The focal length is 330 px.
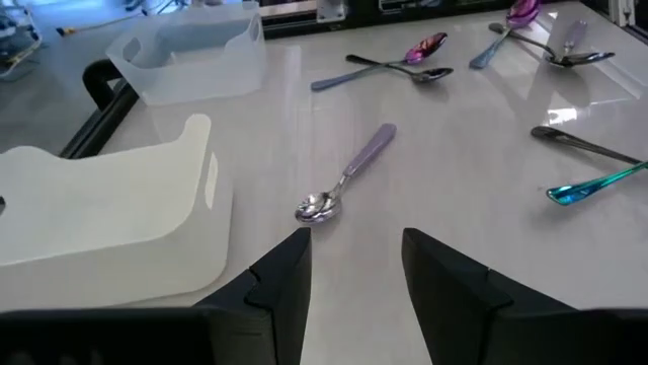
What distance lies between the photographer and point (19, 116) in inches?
92.46

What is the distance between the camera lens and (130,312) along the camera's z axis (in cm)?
3.5

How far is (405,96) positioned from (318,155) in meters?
0.15

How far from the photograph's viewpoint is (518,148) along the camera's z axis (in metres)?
0.33

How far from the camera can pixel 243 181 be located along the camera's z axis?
1.146 ft

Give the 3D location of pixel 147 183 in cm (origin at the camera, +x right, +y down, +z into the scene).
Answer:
(-18.3, -0.3, 33.2)

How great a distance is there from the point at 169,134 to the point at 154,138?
2.0cm

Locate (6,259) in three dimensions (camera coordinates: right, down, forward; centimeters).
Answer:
(-26.8, 6.1, 27.1)

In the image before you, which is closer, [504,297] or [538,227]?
[504,297]

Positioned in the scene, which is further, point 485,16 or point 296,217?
point 485,16

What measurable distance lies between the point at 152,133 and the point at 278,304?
0.44m

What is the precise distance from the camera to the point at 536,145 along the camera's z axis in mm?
330

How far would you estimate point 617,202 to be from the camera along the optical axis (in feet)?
0.90

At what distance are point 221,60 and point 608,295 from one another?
1.576ft

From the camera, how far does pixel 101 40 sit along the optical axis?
3198mm

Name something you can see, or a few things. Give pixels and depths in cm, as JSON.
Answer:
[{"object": "silver spoon", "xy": [344, 183], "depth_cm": 32.7}]

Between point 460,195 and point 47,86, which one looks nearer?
point 460,195

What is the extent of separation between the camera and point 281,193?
330mm
